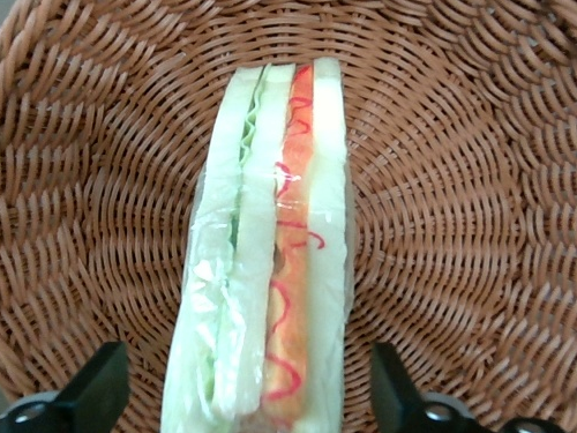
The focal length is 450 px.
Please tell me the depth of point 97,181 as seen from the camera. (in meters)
0.22
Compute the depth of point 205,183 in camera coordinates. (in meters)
0.15
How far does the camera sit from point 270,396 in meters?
0.12
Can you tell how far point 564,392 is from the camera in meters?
0.19
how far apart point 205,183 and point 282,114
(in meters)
0.04
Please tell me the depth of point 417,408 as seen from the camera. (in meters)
0.11
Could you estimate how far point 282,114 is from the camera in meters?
0.16
